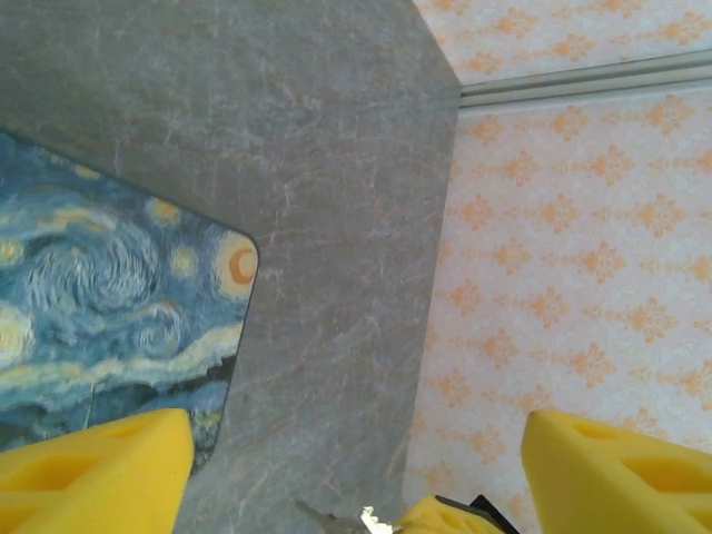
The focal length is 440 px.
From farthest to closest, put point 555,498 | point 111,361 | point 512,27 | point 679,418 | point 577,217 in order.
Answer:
point 577,217
point 512,27
point 679,418
point 111,361
point 555,498

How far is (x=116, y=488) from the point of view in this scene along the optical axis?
0.215 feet

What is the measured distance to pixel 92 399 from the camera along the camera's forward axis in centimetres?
17.4

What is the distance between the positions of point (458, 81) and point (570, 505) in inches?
28.03

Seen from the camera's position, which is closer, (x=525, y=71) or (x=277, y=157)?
(x=277, y=157)

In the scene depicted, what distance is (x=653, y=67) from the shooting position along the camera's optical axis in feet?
1.94

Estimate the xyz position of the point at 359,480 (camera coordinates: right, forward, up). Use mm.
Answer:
(11, 523, -254)

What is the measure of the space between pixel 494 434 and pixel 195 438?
531 millimetres

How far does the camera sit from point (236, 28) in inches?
12.24

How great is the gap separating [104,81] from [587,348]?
0.62 meters

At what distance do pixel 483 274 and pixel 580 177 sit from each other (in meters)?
0.20

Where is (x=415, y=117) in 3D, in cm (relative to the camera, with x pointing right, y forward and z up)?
(8.4, 56.8, 19.6)

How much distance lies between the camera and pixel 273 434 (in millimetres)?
383

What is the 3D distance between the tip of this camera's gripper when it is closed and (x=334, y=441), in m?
0.40

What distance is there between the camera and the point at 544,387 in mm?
614

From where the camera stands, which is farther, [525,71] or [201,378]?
[525,71]

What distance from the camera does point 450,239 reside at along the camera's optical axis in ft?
2.39

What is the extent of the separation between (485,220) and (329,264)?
36.7 cm

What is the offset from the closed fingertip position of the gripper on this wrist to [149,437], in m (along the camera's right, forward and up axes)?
(-0.036, -0.017, 0.005)

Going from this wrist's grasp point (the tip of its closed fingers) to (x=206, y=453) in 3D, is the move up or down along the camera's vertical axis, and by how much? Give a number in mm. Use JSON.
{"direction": "down", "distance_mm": 61}

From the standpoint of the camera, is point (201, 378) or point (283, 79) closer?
point (201, 378)

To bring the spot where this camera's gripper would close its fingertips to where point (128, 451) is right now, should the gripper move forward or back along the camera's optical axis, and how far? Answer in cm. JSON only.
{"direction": "back", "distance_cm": 2.2}

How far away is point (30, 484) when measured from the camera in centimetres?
6.8

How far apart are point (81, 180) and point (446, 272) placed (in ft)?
2.02

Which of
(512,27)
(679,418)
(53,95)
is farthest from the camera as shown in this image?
(512,27)

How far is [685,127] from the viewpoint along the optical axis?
1.903ft

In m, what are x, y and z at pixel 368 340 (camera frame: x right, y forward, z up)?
(0.021, 0.512, -0.085)
